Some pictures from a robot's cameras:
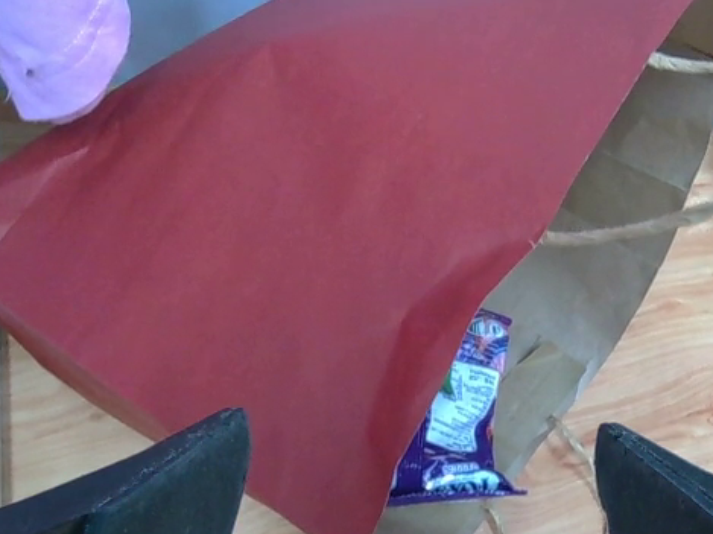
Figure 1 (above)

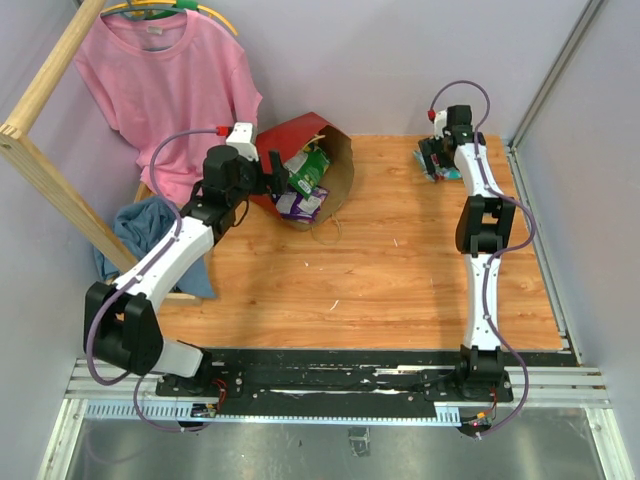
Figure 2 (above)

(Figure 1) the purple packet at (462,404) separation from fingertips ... 22.0 centimetres
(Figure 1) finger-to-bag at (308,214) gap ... 10.5 centimetres
